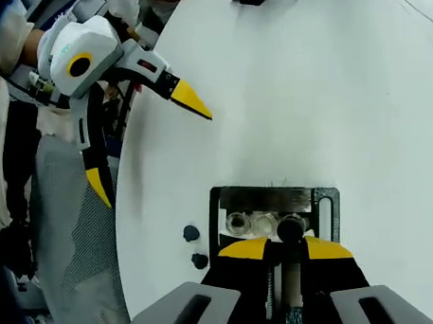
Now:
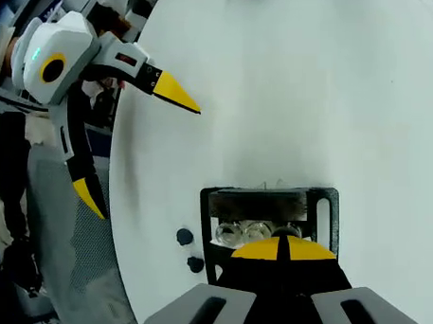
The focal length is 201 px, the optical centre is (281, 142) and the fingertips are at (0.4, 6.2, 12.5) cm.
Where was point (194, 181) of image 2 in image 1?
[202, 182]
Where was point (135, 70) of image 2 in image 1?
[155, 76]
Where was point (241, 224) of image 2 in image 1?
[249, 214]
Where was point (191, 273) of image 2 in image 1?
[194, 269]
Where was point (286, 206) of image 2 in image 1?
[292, 198]
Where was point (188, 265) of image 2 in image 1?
[192, 262]
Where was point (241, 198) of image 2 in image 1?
[250, 190]
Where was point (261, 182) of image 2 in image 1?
[269, 181]
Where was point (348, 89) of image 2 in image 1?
[345, 100]
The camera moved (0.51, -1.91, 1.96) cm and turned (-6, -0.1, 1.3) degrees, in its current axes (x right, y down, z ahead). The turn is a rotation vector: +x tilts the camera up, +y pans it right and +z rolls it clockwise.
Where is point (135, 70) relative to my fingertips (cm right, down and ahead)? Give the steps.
In image 1: (155, 76)
Lens distortion: too large to triangulate
Depth by eye: about 13.1 cm
Right of the camera: about -12.4 cm
Down from the camera: about -6.2 cm
Offset = (right, down, depth) - fingertips = (-12.4, -6.2, 13.1) - (0.4, 6.2, 12.5) = (-12.8, -12.4, 0.6) cm
Between the fingers? no
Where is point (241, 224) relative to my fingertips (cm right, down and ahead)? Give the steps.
In image 1: (249, 214)
Lens distortion: small
With the camera's turn undone = (249, 214) rotated by (6, 0.1, -1.3) degrees = (252, 192)
Shift in y = 192 - 224 = -32 px
Pixels from centre = 192 - 142 = 50 px
Depth = (focal length * move down - pixels from centre * move ahead) / shift = (201 * (-1.91) - 50 * 1.96) / (-32) = (-383.91 - 98) / (-32) = -481.91 / (-32) = 15.1 cm
Right of the camera: about -3.2 cm
Down from the camera: about 6.5 cm
Offset = (right, down, depth) - fingertips = (-3.2, 6.5, 15.1) - (0.4, 6.2, 12.5) = (-3.6, 0.3, 2.6) cm
Between the fingers? no
